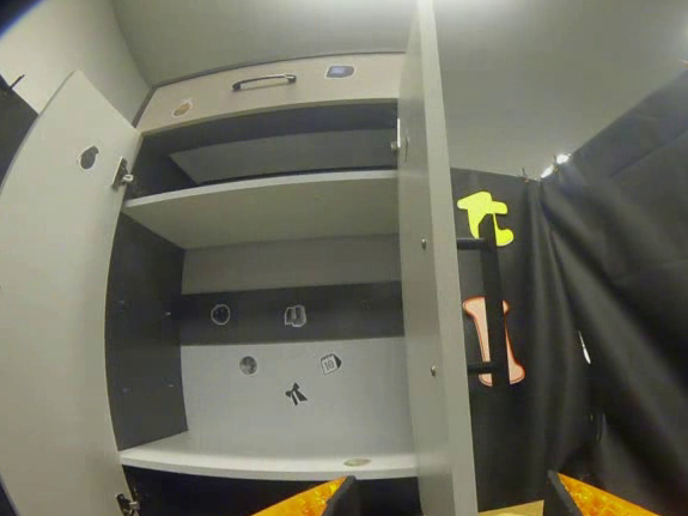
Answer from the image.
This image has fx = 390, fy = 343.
Measured from the camera, the spot at <634, 401> is 79.9cm away.
Measured from the camera, the spot at <226, 347> is 77.6cm away.
The spot at <652, 143> has a depth from the camera of 82.0cm.
Between the spot at <567, 424> and the spot at <360, 206>, the one that lies farther from the camera is the spot at <567, 424>.
As the crow flies, the spot at <360, 206> to the spot at <259, 263> is 28.7cm.
The spot at <194, 131> is at a depth of 65.7cm.
Going straight from the spot at <652, 143> to the spot at <634, 401> covers 90.2cm.
The z-distance from the camera to the spot at <259, 263> is 82.9cm.
